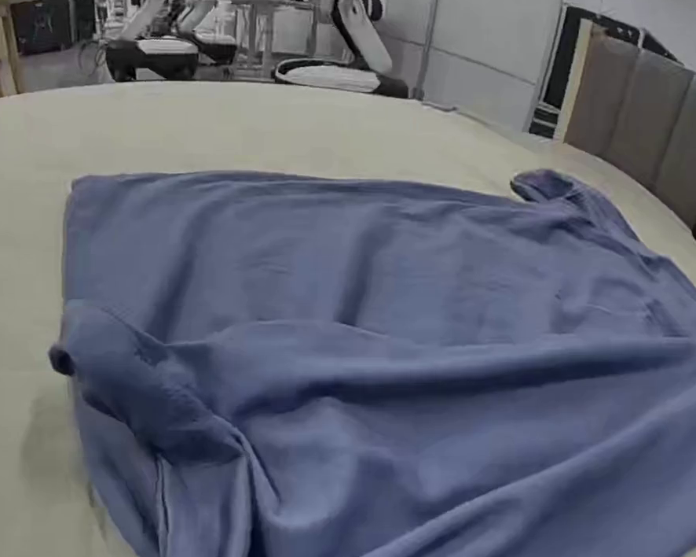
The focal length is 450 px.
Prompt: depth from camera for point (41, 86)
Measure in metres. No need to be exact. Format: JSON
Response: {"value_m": 3.3}

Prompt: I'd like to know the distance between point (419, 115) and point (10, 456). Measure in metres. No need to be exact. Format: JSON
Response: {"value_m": 0.9}

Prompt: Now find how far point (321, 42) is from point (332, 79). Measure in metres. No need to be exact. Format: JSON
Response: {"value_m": 2.1}

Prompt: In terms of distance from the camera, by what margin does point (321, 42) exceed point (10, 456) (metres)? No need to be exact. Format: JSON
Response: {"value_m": 4.0}

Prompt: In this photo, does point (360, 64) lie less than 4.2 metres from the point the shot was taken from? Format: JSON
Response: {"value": true}

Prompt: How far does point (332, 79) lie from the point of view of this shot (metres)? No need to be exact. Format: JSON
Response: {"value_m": 2.3}

